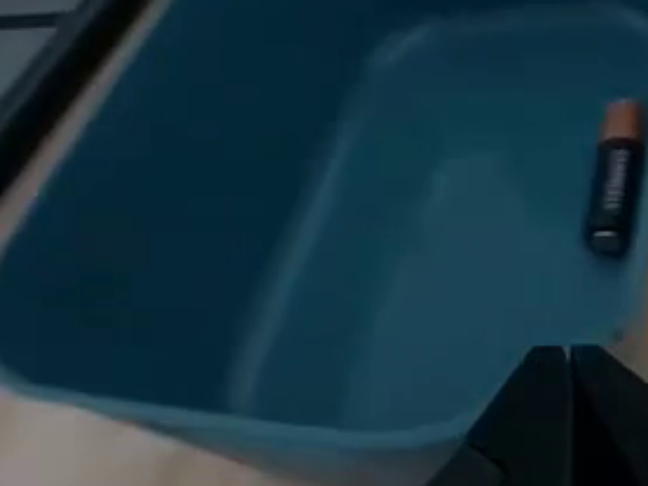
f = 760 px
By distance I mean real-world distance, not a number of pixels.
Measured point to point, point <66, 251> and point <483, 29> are 169 millimetres apart.
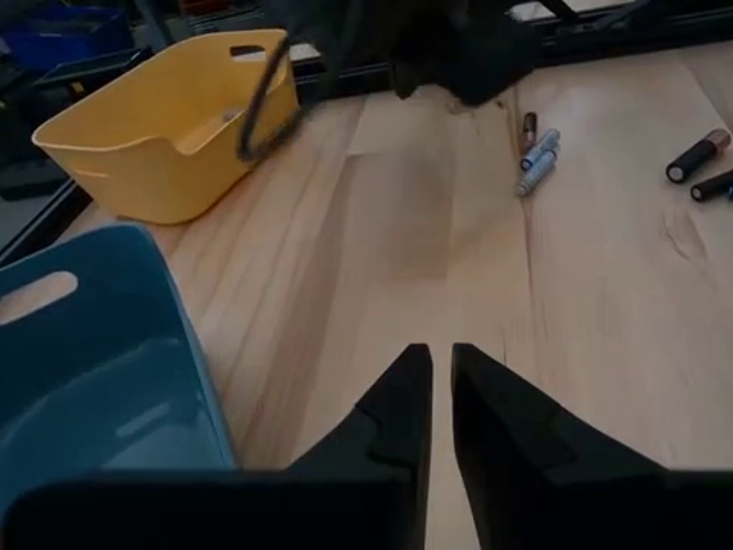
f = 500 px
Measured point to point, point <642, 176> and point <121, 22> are 3329 millimetres apart.
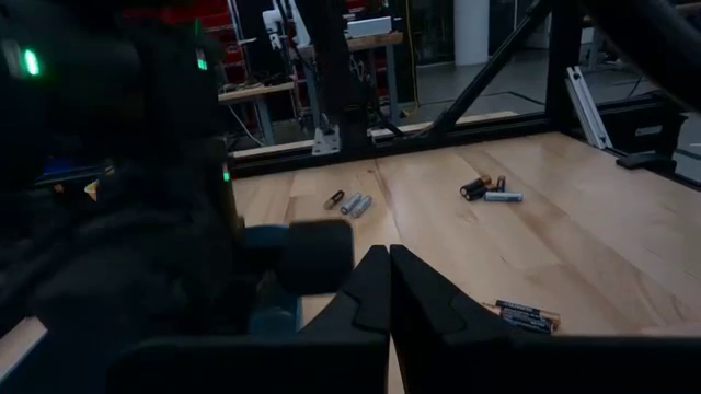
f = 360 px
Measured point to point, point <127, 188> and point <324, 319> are 147 millimetres apart.
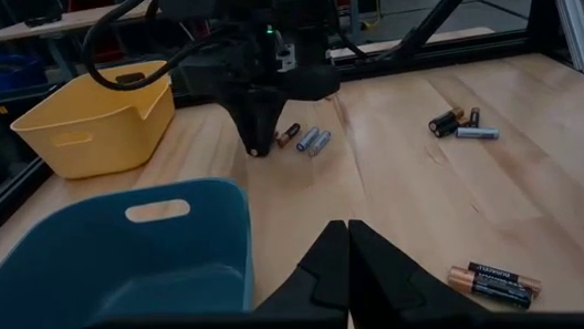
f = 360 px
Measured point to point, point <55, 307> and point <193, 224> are 102 millimetres apart.
